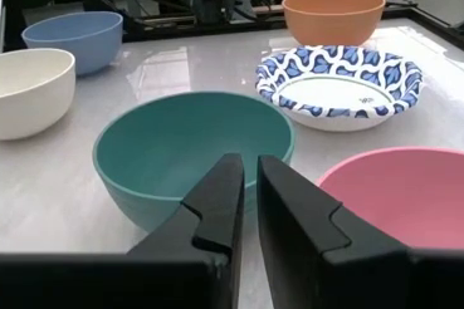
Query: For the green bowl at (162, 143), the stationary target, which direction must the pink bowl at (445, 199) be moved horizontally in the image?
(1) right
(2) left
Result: 2
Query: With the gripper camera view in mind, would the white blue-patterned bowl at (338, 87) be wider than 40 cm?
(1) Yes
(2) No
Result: 2
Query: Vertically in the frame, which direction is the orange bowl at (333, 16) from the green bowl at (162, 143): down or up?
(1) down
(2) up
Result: 2
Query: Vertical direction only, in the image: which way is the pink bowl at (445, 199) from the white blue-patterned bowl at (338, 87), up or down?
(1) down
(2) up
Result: 1
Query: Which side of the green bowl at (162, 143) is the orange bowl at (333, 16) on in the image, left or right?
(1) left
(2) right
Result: 2
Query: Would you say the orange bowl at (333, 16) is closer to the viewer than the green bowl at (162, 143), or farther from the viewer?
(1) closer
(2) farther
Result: 2
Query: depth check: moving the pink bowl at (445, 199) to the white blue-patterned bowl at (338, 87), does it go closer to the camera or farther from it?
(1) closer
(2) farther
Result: 2
